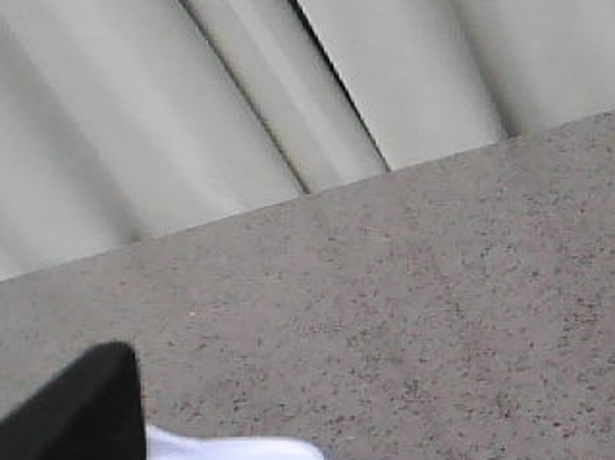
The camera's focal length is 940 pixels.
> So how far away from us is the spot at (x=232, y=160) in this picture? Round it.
The depth is 75 centimetres.
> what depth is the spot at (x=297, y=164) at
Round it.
75 centimetres, roughly.
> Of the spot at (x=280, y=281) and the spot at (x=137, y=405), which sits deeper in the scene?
The spot at (x=280, y=281), I'd say.
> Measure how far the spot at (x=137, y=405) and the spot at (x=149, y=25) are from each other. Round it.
~62 centimetres
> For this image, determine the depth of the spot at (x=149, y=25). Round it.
70 centimetres, roughly.
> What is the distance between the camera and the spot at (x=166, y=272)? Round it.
76 centimetres or so.
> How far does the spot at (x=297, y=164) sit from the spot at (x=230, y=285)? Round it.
12 centimetres
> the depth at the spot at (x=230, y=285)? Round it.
I'd estimate 69 centimetres.
